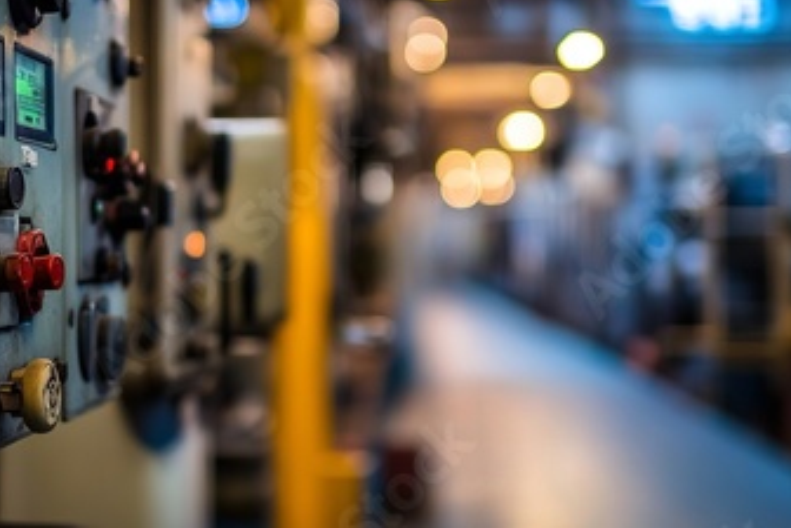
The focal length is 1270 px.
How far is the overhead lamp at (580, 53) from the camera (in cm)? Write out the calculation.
Opposite edges: (555, 50), (605, 50)
True size ≈ 27.2 cm
Apparent size = 605 - 555 = 50 px
Depth = focal length × true size / apparent size = 1270 × 27.2 / 50 = 690.9 cm
